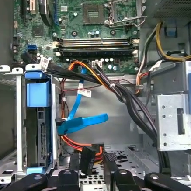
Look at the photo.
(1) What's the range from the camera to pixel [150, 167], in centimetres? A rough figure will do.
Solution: around 23 centimetres
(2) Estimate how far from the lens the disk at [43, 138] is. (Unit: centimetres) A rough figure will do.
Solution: around 19 centimetres
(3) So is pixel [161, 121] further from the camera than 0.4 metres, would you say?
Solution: no
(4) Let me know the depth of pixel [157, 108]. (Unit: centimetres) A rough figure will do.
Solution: around 19 centimetres
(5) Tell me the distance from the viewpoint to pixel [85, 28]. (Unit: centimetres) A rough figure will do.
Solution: around 34 centimetres
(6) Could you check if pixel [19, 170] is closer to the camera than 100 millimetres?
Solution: no
